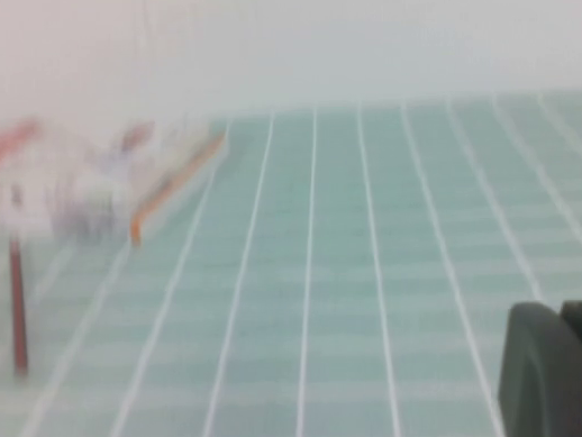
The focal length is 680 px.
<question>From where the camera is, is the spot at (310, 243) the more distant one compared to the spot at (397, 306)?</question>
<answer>Yes.</answer>
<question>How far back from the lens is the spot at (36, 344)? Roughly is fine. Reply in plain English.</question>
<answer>Estimated at 39 centimetres.</answer>
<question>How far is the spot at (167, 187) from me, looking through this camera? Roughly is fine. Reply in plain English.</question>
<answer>Estimated at 56 centimetres.</answer>
